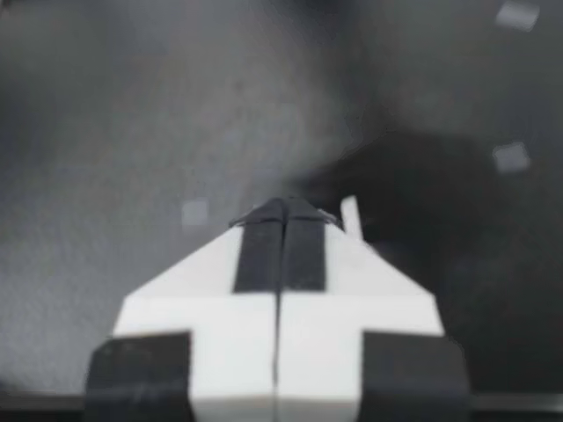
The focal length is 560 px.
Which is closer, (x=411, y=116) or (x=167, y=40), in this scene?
(x=411, y=116)

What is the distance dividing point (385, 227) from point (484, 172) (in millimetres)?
74

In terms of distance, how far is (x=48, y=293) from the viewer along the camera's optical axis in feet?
1.26

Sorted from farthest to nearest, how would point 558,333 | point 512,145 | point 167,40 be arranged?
point 167,40 > point 512,145 > point 558,333

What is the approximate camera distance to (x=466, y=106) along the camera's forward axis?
392 mm

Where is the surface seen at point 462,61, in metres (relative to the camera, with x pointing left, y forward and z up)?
(-0.135, 0.414, 0.117)

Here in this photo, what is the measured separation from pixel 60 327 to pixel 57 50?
28.6 cm

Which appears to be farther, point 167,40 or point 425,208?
point 167,40

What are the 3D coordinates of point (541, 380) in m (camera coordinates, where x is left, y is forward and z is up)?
(-0.137, 0.293, -0.084)

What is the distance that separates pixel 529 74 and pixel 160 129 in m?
0.28

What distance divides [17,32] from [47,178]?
209 mm

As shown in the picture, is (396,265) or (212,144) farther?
(212,144)

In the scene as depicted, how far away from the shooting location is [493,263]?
33.1 cm

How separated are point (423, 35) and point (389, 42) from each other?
2.6cm

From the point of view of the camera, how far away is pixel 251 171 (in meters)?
0.40

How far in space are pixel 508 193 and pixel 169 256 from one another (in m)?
0.22

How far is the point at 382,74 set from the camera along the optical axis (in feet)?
1.39

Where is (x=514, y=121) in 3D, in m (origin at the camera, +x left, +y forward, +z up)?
(-0.159, 0.378, 0.066)

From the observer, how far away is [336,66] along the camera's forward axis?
0.44 metres

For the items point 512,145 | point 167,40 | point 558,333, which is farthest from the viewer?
point 167,40

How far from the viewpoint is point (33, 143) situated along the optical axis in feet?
1.53

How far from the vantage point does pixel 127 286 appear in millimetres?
375

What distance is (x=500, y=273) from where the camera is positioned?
1.072 ft
